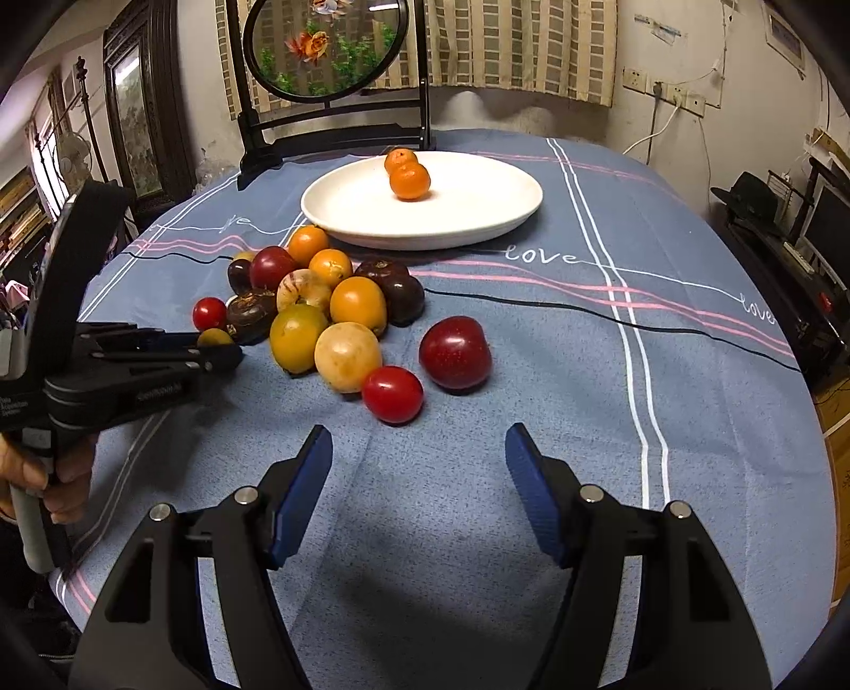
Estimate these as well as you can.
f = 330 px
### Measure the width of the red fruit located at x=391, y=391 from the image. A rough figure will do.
3 cm

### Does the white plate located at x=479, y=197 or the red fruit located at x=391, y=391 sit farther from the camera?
the white plate

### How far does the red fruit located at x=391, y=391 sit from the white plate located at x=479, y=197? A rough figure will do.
27 cm

